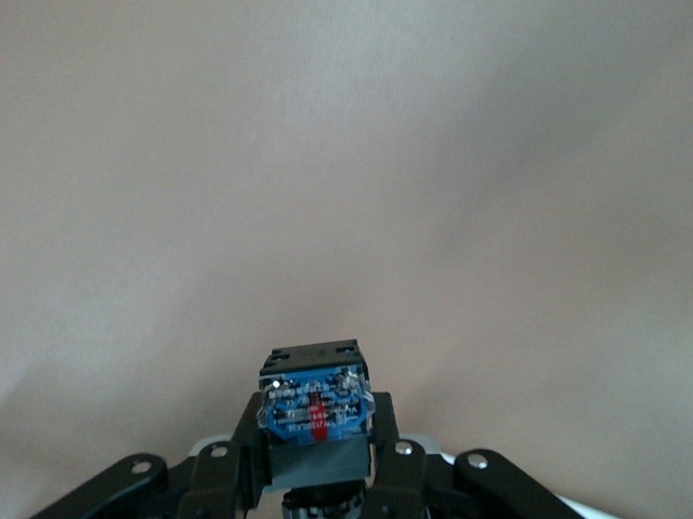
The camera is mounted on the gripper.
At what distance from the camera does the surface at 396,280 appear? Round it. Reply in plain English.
The surface at 396,280 appears at a camera distance of 36 cm.
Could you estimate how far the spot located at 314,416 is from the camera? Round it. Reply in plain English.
The depth of the spot located at 314,416 is 13 cm.
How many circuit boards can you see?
One
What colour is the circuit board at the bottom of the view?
Blue
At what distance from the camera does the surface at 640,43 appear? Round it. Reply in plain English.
The surface at 640,43 is at a depth of 34 cm.
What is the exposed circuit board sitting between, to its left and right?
Two black arms
